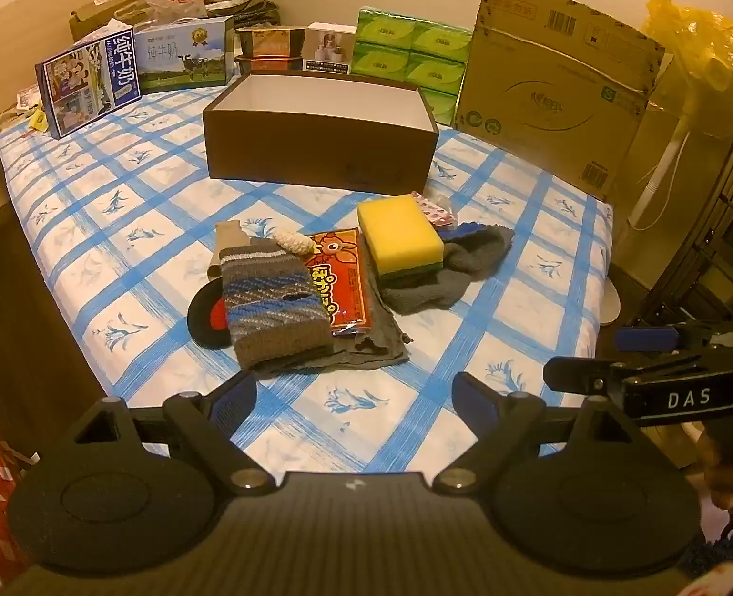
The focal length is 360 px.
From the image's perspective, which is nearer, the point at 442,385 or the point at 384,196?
the point at 442,385

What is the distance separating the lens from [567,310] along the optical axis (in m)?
0.424

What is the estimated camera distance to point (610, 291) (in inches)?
42.36

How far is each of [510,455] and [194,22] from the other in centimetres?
110.0

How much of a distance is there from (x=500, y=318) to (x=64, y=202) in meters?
0.699

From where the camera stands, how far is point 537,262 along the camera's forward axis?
482 millimetres

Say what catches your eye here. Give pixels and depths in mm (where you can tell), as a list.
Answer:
- red printed packet (339, 282): 366 mm
- thin grey cloth (370, 340): 335 mm
- bed (141, 187): 469 mm
- open brown box (318, 135): 452 mm
- small cream knitted ring (295, 241)
- large cardboard carton (561, 87): 550 mm

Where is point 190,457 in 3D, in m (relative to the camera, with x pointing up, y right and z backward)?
(-0.037, -0.040, -0.069)

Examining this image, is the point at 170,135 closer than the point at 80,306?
No

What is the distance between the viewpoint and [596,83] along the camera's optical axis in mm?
497

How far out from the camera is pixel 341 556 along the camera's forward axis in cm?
4.3

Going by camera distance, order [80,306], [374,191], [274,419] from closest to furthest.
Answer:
[274,419]
[80,306]
[374,191]

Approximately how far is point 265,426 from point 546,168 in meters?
0.750

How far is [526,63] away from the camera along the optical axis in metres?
0.561

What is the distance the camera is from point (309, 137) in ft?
1.488

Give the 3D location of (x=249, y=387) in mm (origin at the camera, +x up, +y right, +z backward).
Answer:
(-33, -43, -123)

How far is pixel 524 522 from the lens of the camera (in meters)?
0.046

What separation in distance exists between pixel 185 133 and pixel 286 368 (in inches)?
22.33
